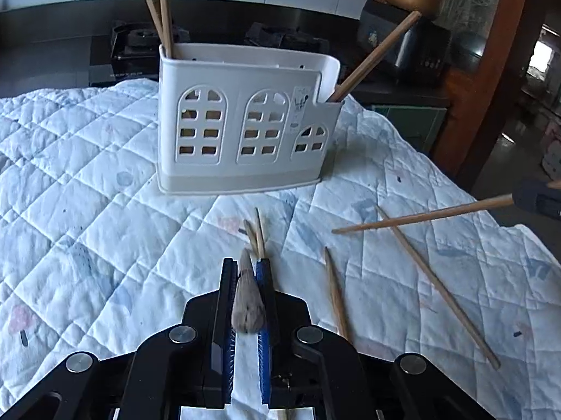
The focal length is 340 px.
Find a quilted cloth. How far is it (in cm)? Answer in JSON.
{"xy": [37, 214], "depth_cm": 28.8}
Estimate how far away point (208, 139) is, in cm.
31.7
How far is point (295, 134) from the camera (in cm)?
34.5
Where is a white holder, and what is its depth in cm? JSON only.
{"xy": [244, 133], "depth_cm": 32.1}
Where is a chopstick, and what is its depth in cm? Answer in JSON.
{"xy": [247, 306], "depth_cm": 9.2}
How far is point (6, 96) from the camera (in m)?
0.528
